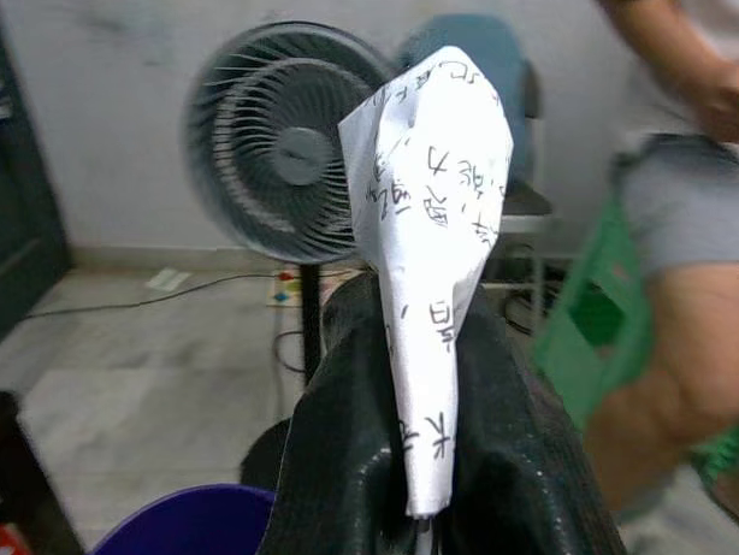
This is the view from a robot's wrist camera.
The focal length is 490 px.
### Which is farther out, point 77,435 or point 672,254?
point 77,435

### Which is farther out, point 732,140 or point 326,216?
point 732,140

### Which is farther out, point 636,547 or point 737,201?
point 636,547

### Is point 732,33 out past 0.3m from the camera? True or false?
true

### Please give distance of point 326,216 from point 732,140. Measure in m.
0.554

